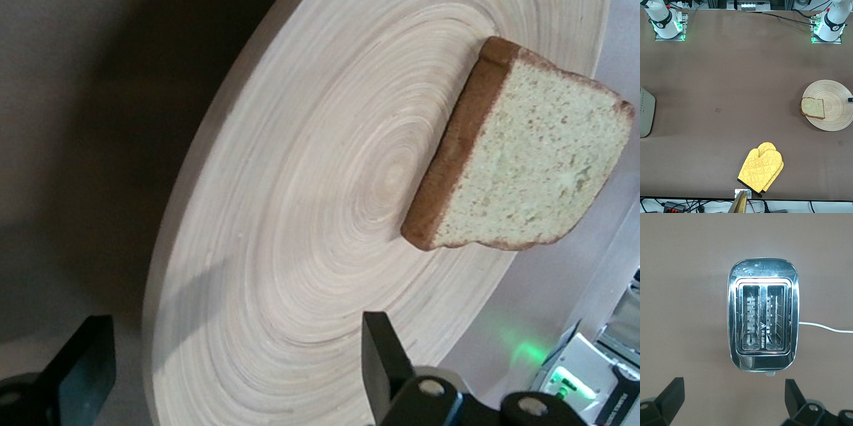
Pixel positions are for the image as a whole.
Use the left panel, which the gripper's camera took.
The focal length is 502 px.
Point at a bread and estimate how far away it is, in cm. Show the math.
Pixel: (526, 148)
Edge pixels: (484, 244), (565, 70)
Span in the image = sqrt((565 - 484)^2 + (244 - 70)^2) = 192 px
Physical span: about 10.6 cm
Distance from the camera = focal length * physical span / span in the image = 502 * 10.6 / 192 = 27.7 cm
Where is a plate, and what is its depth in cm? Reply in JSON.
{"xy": [304, 215], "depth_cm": 21.0}
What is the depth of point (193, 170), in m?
0.12
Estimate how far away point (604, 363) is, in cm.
101.8
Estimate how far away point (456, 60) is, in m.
0.24
